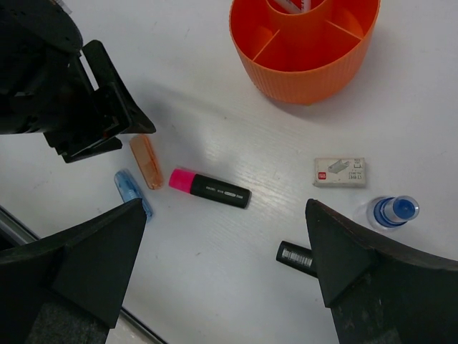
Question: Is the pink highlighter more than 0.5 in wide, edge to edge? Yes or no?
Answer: yes

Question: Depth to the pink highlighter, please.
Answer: The z-distance from the camera to the pink highlighter is 13.6 in.

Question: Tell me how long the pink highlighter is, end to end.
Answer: The span of the pink highlighter along its longest direction is 4.3 in.

